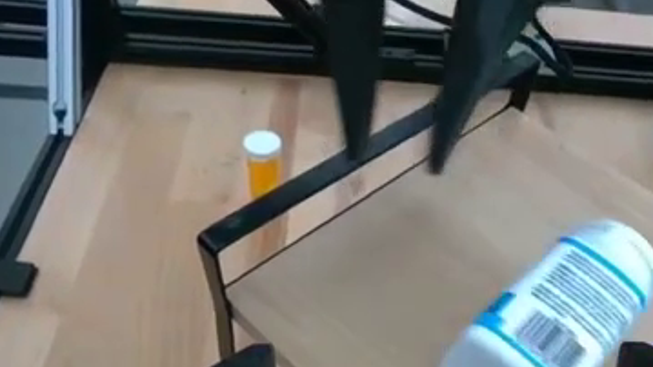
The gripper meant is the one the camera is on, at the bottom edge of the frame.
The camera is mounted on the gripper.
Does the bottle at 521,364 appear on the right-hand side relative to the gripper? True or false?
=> true
